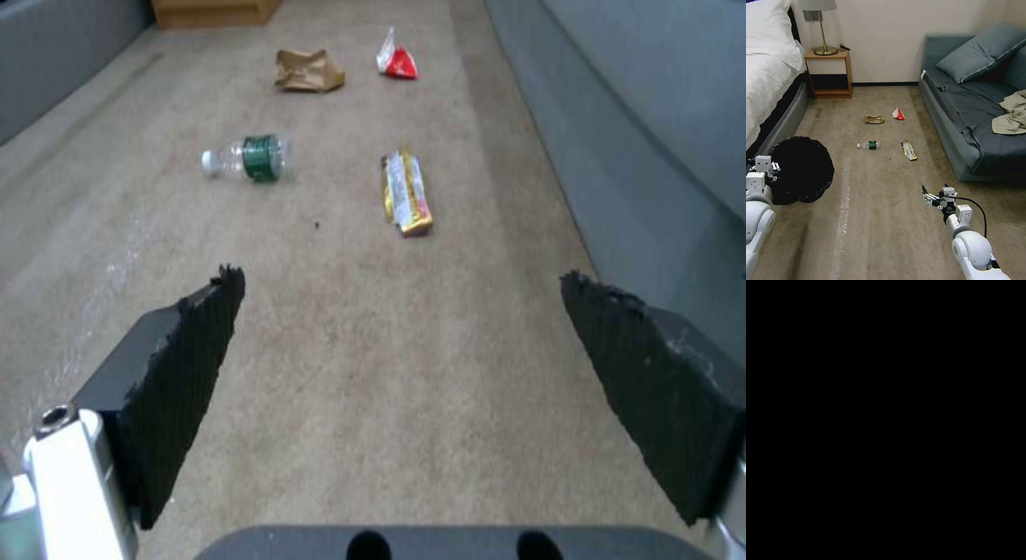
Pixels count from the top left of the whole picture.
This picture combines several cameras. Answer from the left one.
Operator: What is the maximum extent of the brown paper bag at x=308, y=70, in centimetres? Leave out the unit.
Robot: 17.0
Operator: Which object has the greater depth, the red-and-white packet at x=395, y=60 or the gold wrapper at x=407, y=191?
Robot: red-and-white packet
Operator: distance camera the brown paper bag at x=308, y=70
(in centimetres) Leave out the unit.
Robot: 96.5
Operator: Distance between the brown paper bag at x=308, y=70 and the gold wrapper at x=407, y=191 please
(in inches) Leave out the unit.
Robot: 19.0
